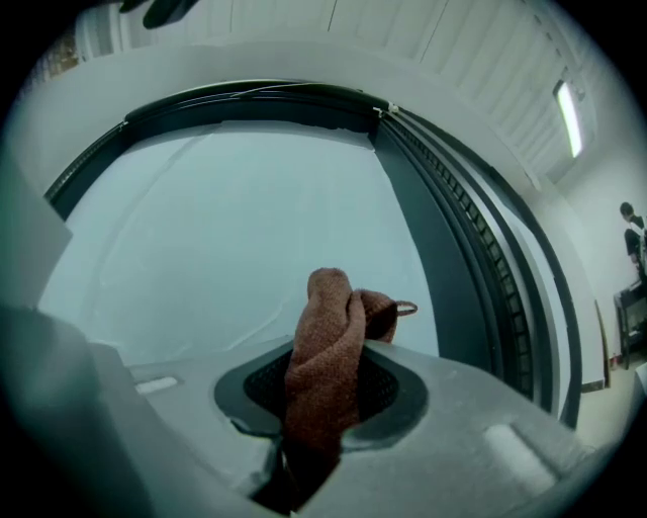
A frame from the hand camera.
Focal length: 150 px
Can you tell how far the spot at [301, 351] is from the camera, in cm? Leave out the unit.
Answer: 7.3
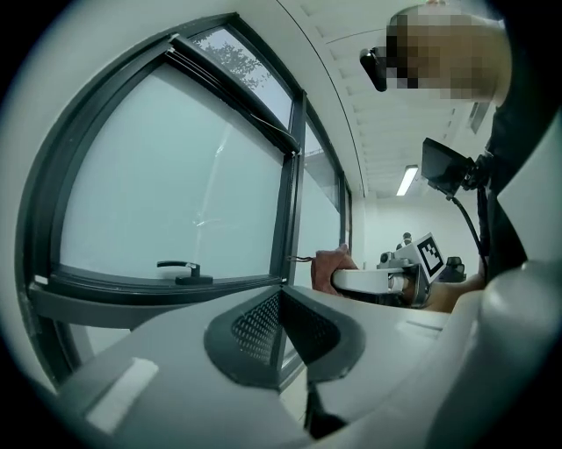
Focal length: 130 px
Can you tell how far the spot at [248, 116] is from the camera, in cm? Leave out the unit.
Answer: 53.1
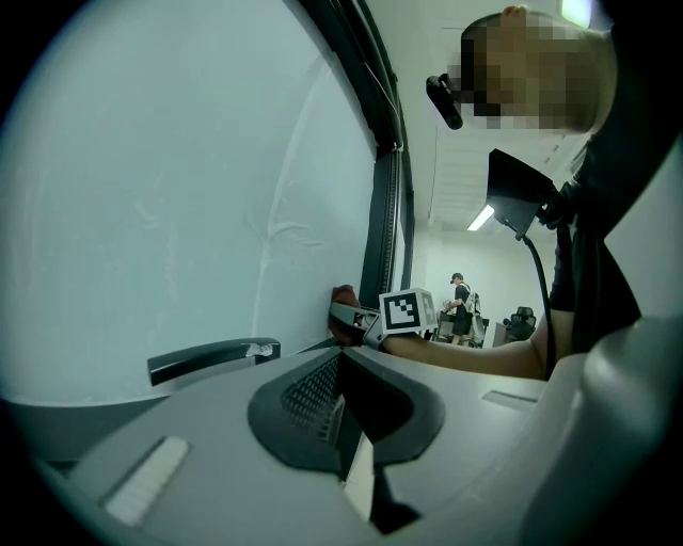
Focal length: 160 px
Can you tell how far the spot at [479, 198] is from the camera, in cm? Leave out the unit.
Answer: 214.2
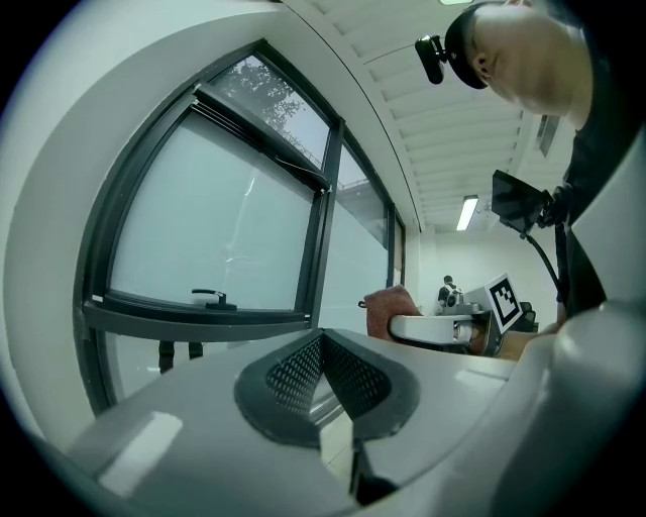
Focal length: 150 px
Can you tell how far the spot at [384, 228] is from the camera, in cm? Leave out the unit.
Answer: 217.7
